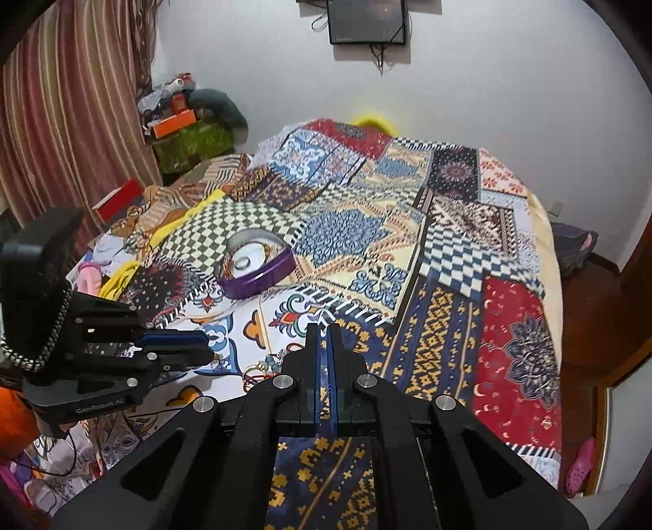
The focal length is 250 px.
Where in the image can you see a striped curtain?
(69, 102)

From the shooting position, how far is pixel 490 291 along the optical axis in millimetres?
253

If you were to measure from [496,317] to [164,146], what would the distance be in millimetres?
1887

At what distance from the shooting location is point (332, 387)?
0.265 ft

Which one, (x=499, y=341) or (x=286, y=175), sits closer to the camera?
(x=499, y=341)

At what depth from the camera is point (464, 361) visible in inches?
7.82

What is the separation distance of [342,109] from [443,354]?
1.434m

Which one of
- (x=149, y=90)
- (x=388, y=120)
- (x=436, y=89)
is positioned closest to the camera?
(x=436, y=89)

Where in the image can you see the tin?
(256, 265)

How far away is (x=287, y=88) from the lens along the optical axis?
124.5 cm

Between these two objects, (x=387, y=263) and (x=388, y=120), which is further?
(x=388, y=120)

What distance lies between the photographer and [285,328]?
0.225 m

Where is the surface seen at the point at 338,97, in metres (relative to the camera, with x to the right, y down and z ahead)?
(0.119, -0.976, 1.188)

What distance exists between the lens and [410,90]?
39.39 inches

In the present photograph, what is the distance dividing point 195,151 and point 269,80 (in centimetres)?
66.2

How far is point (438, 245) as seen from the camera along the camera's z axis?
1.005ft

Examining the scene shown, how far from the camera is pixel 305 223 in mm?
372

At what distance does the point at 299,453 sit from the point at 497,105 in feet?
4.880

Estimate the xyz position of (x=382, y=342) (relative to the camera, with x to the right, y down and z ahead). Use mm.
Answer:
(59, 66, 218)
